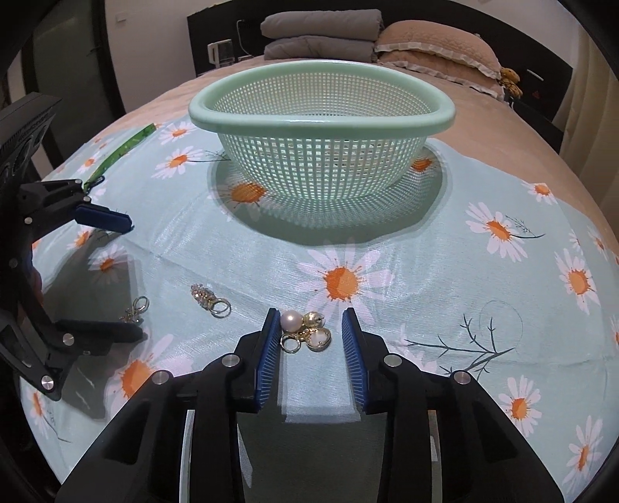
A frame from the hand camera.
Please report the distance between the lens and the spot at pixel [234, 151]. A rough figure will do. Write numbers in words.

thirteen centimetres

Roughly how far is the spot at pixel [185, 405] from the spot at pixel [336, 257] in the actual scene? A rough figure will do. Write numbers in words.

eleven centimetres

Does the spot at pixel [185, 405] appear closer to the camera than the spot at pixel [176, 194] in this picture? Write 1 for yes and 0 for no.

1

Would you say the spot at pixel [105, 239] or the spot at pixel [373, 349] is farther from the camera?

the spot at pixel [105, 239]

Estimate depth: the spot at pixel [321, 323]. A rough figure will do. Write numbers in words.

twelve centimetres

Tell me how far into the scene the spot at pixel [336, 257] sits, measured from the camera. A rough figure will do. Write numbers in words.

fourteen centimetres

Say how far the spot at pixel [176, 194] is from the spot at pixel [105, 239]. A rough figure will do. Write numbers in words.

eight centimetres

